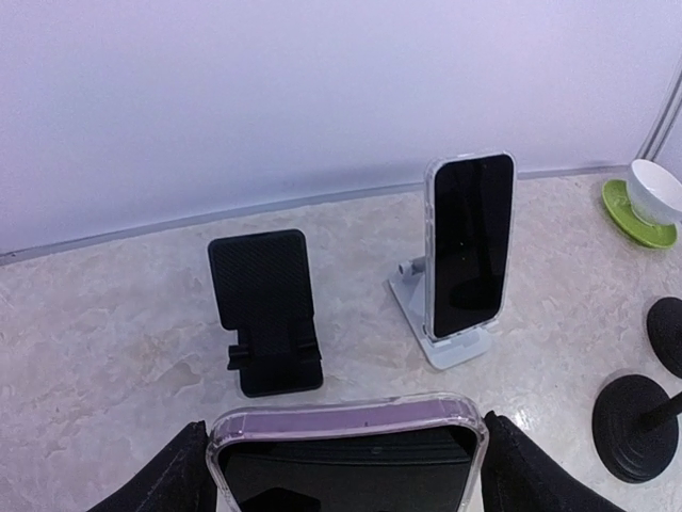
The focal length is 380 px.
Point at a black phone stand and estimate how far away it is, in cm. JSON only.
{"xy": [259, 271], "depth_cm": 25.5}
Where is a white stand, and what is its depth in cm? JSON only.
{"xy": [445, 352], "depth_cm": 32.0}
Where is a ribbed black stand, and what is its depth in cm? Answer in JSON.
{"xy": [635, 431], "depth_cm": 24.9}
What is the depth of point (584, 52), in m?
0.392
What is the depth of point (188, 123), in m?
0.366
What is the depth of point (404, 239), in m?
0.417
